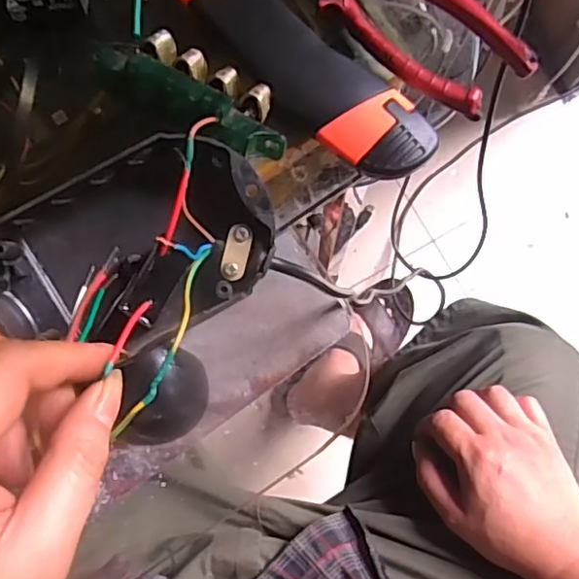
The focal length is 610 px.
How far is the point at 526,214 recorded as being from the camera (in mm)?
1158

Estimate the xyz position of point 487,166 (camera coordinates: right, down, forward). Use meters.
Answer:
(0.376, -0.233, 1.160)

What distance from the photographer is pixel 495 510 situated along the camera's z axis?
0.43 meters

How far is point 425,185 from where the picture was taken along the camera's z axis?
1.16 m

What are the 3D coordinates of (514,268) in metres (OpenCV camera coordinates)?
(0.428, -0.039, 1.153)

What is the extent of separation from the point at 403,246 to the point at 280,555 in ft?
2.52

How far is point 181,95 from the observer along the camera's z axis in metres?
0.26

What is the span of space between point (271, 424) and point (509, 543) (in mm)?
682

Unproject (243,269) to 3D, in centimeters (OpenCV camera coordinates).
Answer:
(-2.0, -0.8, 26.3)

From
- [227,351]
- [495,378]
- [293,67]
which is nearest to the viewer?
[293,67]

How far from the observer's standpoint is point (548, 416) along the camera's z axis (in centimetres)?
49.6

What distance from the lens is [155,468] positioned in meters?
0.40

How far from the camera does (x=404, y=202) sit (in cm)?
115.8

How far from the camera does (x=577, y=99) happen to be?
1.21m

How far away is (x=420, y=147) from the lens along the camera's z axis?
27.3 cm

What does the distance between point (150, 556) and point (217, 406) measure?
197mm

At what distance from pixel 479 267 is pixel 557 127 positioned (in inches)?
12.53

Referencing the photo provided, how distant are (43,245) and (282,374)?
0.603ft

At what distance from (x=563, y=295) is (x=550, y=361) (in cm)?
67.7

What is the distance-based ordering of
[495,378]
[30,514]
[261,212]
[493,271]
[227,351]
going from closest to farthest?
1. [30,514]
2. [261,212]
3. [227,351]
4. [495,378]
5. [493,271]

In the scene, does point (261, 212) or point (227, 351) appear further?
point (227, 351)

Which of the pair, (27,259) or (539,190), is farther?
(539,190)

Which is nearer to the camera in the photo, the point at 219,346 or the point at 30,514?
the point at 30,514
